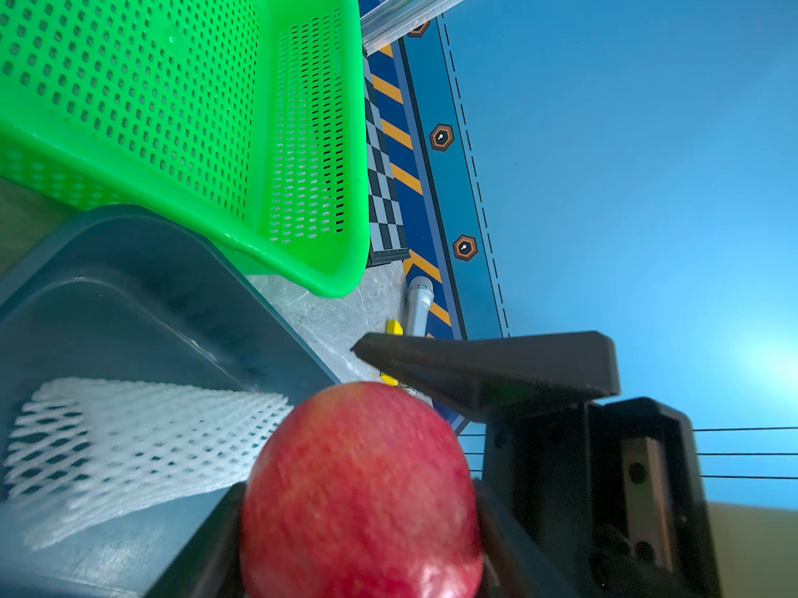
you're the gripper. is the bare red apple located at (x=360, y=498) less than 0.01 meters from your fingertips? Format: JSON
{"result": false}

